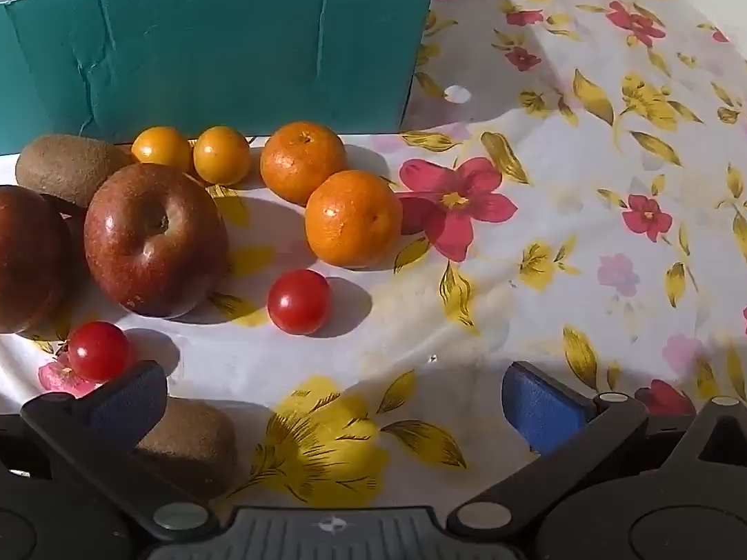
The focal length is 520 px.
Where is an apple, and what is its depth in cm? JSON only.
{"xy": [154, 233], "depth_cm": 20.4}
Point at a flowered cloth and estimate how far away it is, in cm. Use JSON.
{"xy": [619, 214], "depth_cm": 29.4}
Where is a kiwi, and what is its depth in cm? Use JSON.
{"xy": [67, 167], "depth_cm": 23.1}
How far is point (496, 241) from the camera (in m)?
0.272
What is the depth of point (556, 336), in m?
0.245
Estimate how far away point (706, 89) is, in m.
0.396
